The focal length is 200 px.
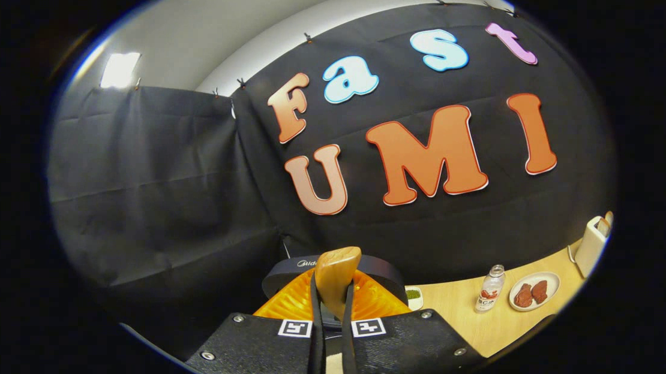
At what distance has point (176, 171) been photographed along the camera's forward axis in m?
0.626

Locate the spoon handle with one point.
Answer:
[336, 264]

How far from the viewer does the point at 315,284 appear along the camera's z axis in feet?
0.381

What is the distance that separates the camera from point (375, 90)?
1.980ft

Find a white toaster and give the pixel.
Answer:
(591, 246)

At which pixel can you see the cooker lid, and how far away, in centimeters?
(303, 264), 25.2 centimeters

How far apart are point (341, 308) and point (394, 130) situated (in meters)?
0.615

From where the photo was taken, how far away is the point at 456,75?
0.439 meters

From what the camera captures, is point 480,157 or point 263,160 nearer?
point 480,157

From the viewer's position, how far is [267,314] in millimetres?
78

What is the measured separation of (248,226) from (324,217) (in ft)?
1.264

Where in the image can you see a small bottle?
[488,296]

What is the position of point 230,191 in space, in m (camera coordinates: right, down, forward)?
(-0.511, 0.029, 0.855)

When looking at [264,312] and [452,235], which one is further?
[452,235]

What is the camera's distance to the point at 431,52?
455mm

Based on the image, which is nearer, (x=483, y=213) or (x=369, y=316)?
(x=369, y=316)

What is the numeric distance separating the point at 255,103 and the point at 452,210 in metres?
1.145

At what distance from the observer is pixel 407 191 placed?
621 millimetres

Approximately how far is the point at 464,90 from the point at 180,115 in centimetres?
124.9

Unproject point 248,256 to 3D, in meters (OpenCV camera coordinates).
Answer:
(-0.395, 0.374, 0.788)

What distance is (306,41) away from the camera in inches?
28.08
